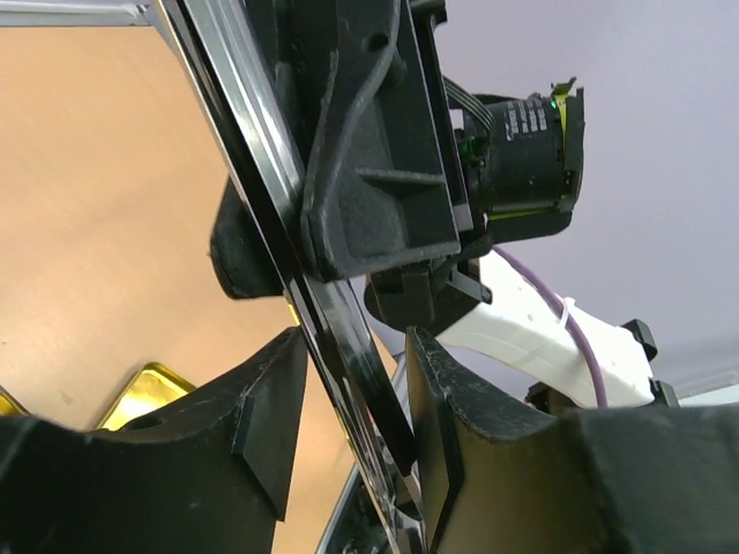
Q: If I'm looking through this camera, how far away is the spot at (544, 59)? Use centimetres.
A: 60.1 centimetres
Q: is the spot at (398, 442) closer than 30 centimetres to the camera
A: Yes
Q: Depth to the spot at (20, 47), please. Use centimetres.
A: 51.1 centimetres
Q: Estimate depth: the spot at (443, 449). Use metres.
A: 0.071 metres
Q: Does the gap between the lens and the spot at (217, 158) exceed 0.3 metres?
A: Yes
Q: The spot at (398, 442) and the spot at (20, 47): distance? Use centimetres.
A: 64.7 centimetres
